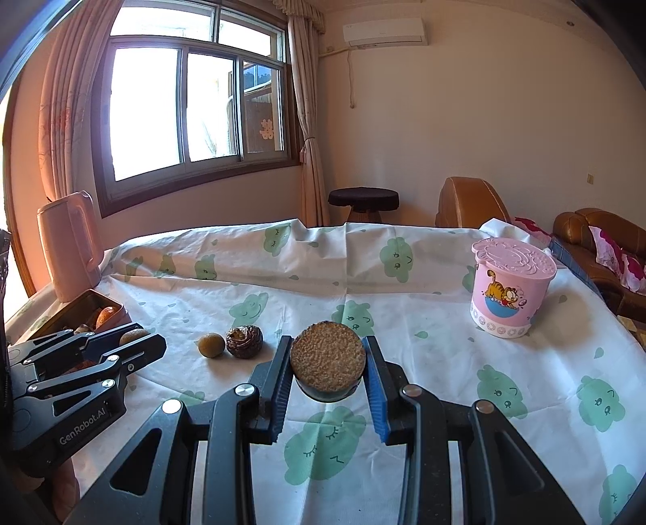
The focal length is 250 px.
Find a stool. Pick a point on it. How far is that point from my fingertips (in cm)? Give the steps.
Where the fingertips would meet: pixel (328, 346), depth ≈ 12.9 cm
Stool: pixel (366, 201), depth ≈ 188.4 cm
Forward = object depth - fingertip depth = 188.4 - 12.9 = 175.5 cm
Right of the fingertips ≈ 32.3 cm
Down from the fingertips ≈ -64.6 cm
Distance = √(forward² + right² + down²) = √(175.5² + 32.3² + (-64.6)²) = 189.8 cm
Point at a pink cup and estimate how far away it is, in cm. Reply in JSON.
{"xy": [514, 274], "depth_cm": 18.1}
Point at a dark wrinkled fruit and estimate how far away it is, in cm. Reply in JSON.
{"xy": [243, 339], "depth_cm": 21.5}
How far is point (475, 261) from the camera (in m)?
0.304
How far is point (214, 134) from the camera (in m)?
1.413
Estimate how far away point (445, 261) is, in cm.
30.8
